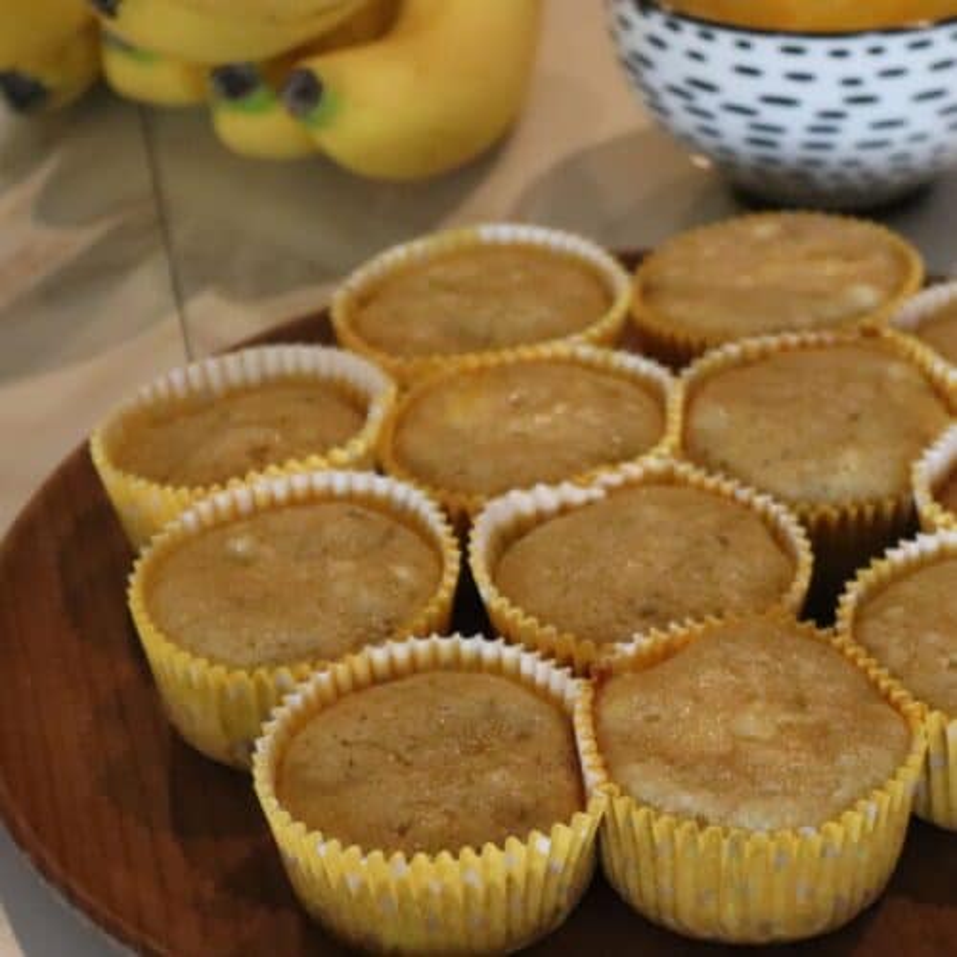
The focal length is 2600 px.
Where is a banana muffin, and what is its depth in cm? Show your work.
Location: (749, 730)
Opposite edges: (596, 726), (910, 734)
Size in pixels = √((910 − 596)² + (734 − 726)²) = 314 px
Real size ≈ 6.1 cm
Distance from the camera = focal length × real size ÷ size in pixels = 2600 × 6.1 ÷ 314 = 50.5 cm
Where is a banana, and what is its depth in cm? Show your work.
Location: (152, 75)
Opposite edges: (104, 58), (205, 94)
Size in pixels = √((205 − 104)² + (94 − 58)²) = 107 px
Real size ≈ 3.1 cm
Distance from the camera = focal length × real size ÷ size in pixels = 2600 × 3.1 ÷ 107 = 75.3 cm
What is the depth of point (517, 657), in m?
0.529
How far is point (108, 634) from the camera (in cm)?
57.7
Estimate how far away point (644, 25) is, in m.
0.658
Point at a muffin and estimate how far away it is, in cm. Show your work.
Location: (634, 559)
Opposite edges: (473, 575), (806, 540)
Size in pixels = √((806 − 473)² + (575 − 540)²) = 335 px
Real size ≈ 7.2 cm
Distance from the camera = focal length × real size ÷ size in pixels = 2600 × 7.2 ÷ 335 = 55.9 cm
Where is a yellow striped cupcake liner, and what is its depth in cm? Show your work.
Location: (569, 500)
Opposite edges: (473, 573), (791, 515)
Size in pixels = √((791 − 473)² + (573 − 515)²) = 323 px
Real size ≈ 7.1 cm
Distance from the camera = focal length × real size ÷ size in pixels = 2600 × 7.1 ÷ 323 = 57.2 cm
